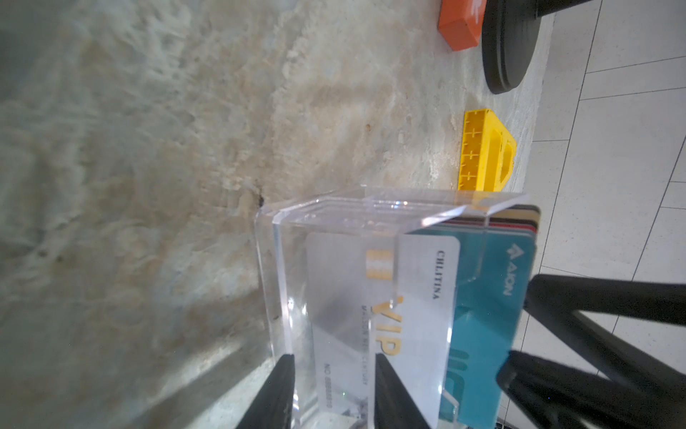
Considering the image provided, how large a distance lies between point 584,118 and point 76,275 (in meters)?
0.712

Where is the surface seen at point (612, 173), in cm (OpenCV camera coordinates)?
(53.3, -9.3, 45.3)

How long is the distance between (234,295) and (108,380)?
1.42 inches

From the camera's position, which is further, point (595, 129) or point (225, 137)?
point (595, 129)

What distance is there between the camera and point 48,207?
51mm

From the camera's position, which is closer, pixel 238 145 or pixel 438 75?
pixel 238 145

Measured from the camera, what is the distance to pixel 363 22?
0.340ft

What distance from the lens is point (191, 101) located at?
0.065 metres

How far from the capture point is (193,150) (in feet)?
0.221

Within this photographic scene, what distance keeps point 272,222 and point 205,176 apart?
2.6cm

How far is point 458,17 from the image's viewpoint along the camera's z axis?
0.466 feet

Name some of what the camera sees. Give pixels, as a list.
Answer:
- clear acrylic stand [267,260]

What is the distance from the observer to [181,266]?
0.070 meters

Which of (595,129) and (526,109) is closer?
(526,109)

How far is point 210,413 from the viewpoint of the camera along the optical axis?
8.3cm

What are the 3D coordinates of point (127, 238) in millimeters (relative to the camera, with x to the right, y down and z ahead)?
(-52, 3, 61)

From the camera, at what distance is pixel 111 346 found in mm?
62

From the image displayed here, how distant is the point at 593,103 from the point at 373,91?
598 millimetres
